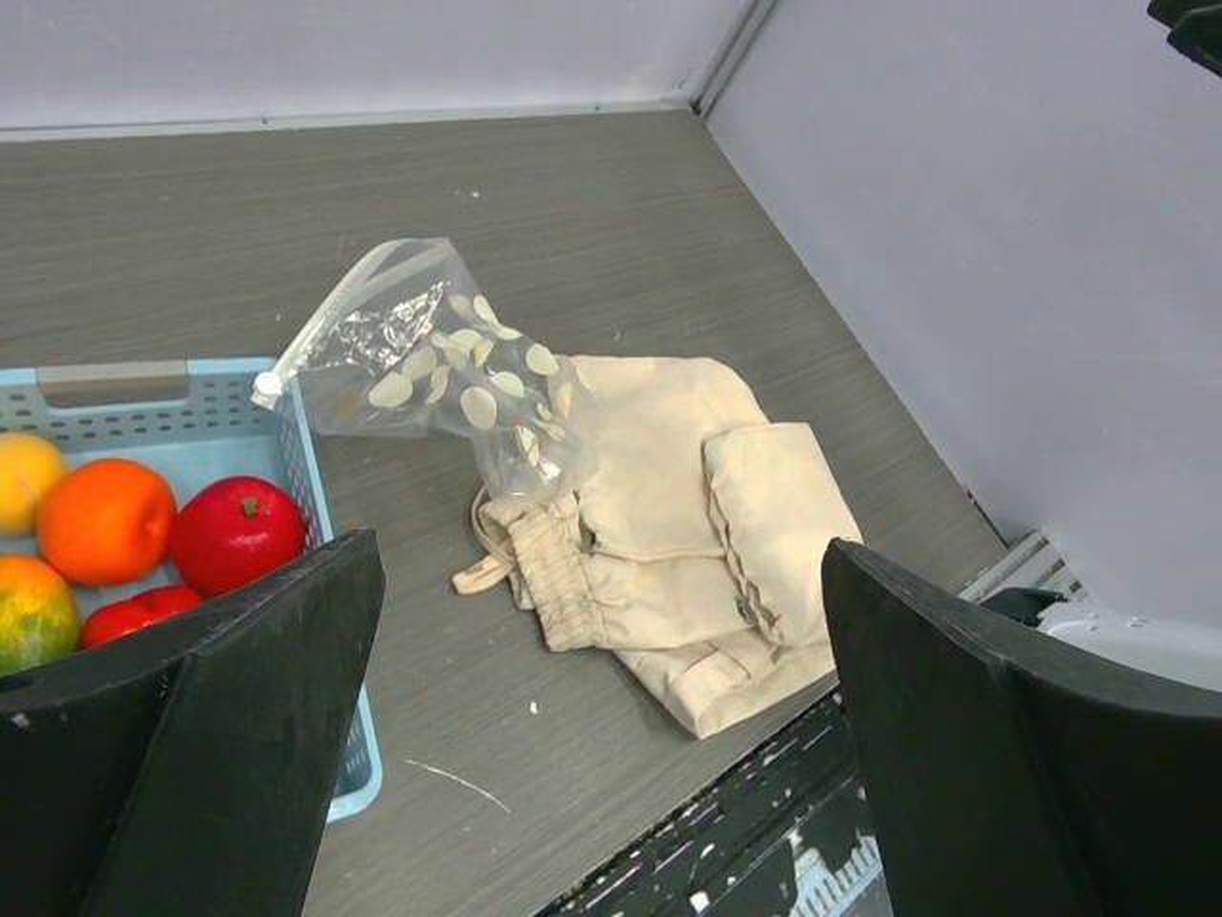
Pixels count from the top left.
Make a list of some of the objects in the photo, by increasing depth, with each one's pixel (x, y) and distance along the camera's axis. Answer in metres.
1. orange fruit: [39, 614]; 0.402 m
2. orange fruit: [107, 522]; 0.431 m
3. yellow fruit: [29, 467]; 0.437 m
4. clear plastic zipper bag: [405, 344]; 0.511 m
5. blue plastic basket: [195, 423]; 0.520 m
6. beige cloth bag: [697, 541]; 0.650 m

